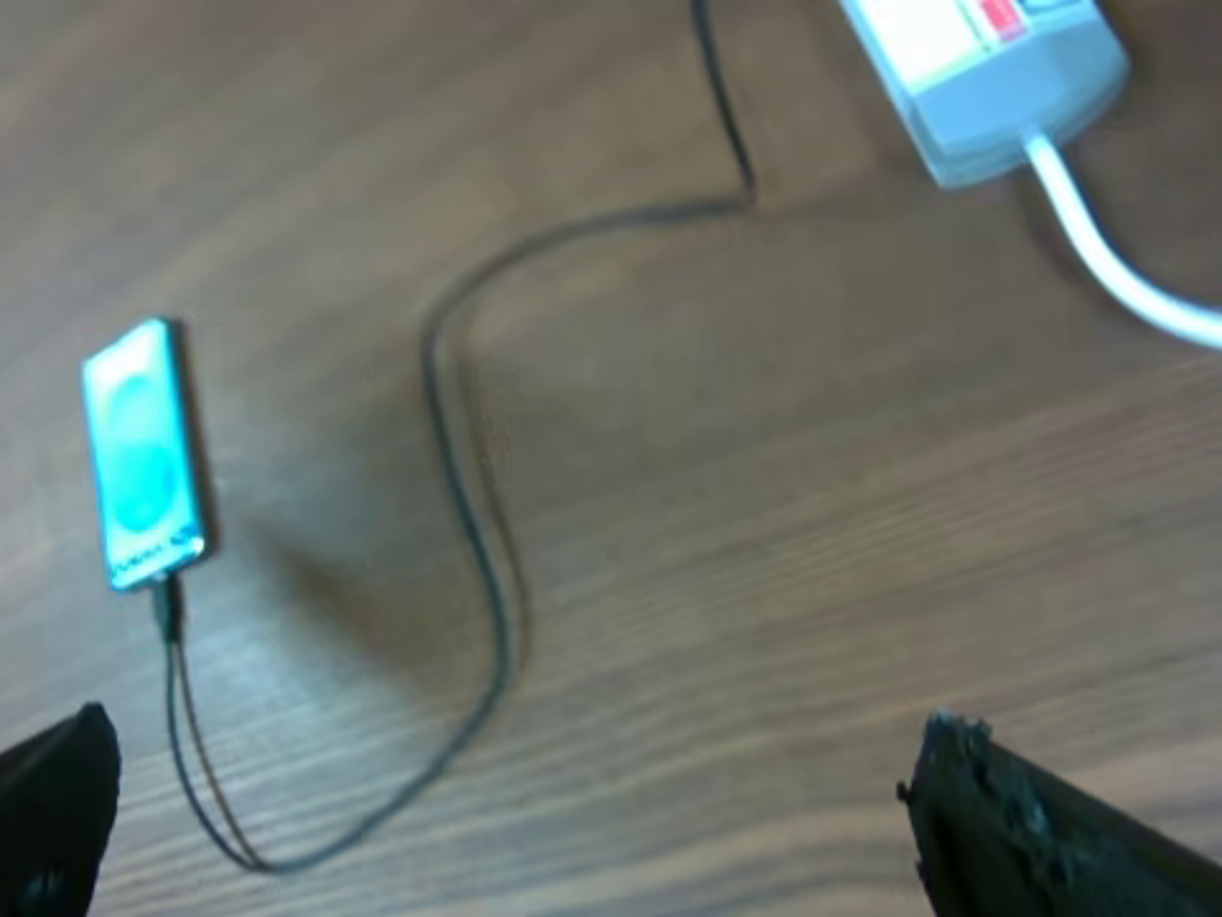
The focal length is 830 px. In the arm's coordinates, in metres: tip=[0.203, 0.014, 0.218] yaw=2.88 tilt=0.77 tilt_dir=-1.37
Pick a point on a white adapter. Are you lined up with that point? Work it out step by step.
White adapter: at (1001, 72)
Going straight down, the gripper lands at: (772, 695)
Error right in the image ≈ 0.097 m
Error up in the image ≈ 0.214 m
Image right, in the arm's axes = (cos(yaw), sin(yaw)) = (cos(2.88), sin(2.88)) = (-0.966, 0.259)
Image up, in the arm's axes = (-sin(yaw), cos(yaw)) = (-0.259, -0.966)
Move = error right × image right + error up × image up = 0.097 × (-0.966, 0.259) + 0.214 × (-0.259, -0.966) = (-0.149, -0.182) m
New position = tip + move = (0.203, 0.014) + (-0.149, -0.182) = (0.054, -0.168) m
Distance to move = √((-0.149)² + (-0.182)²) = 0.235 m
Lined up (within 0.02 m)? 0.235 ≥ 0.02, so no
